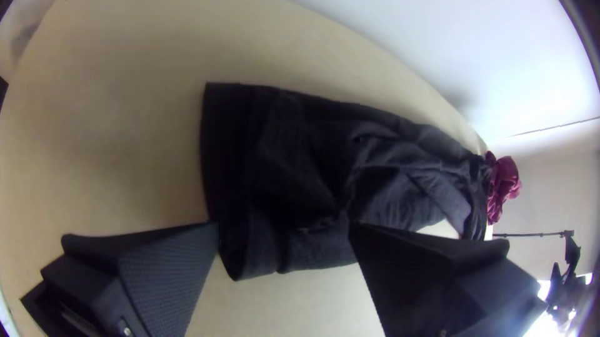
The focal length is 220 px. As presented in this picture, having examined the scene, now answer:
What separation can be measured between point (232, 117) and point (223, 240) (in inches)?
3.13

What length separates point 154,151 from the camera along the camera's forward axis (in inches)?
4.98

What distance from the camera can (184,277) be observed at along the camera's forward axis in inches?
2.67

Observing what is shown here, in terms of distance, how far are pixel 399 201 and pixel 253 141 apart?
0.164m

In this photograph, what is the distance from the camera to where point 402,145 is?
199 millimetres

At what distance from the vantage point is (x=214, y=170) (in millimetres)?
138

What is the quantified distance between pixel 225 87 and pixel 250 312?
175mm

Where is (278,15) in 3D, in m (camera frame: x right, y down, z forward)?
(-0.007, -0.162, 0.179)

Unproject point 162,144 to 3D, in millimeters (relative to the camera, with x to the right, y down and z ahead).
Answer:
(-84, -19, 129)

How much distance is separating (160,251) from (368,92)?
241mm

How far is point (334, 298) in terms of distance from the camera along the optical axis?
17.6 centimetres

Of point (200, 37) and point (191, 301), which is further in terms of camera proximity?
point (200, 37)

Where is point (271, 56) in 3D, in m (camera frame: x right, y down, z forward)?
(-0.012, -0.103, 0.171)

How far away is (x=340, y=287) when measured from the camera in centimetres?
18.0

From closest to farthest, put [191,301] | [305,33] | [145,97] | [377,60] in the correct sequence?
[191,301] < [145,97] < [305,33] < [377,60]

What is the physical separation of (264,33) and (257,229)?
0.170 m

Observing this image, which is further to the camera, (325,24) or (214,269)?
(325,24)

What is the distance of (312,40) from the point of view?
193 millimetres

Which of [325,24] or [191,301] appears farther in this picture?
[325,24]

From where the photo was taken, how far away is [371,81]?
22.5 cm

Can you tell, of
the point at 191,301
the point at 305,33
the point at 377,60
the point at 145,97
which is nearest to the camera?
the point at 191,301

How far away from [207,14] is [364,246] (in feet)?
0.706

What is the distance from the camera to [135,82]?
12.1 centimetres
